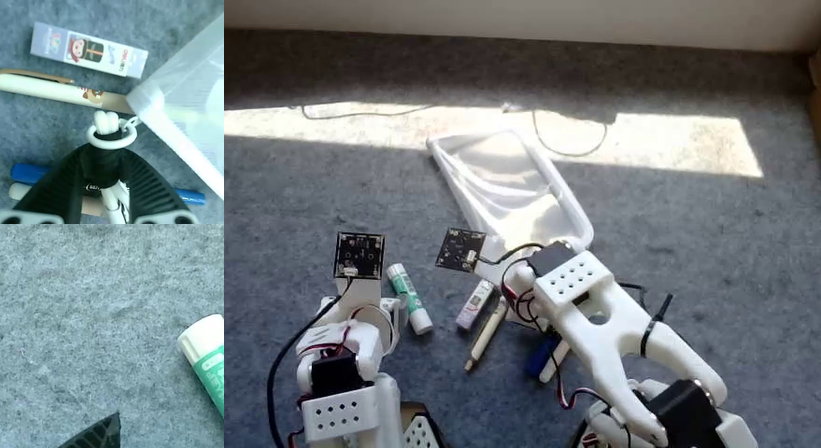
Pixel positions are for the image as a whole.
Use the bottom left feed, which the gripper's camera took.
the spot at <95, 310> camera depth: 6.6 inches.
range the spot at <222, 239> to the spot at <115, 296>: 2.1 inches.
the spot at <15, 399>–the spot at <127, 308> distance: 2.6 inches.
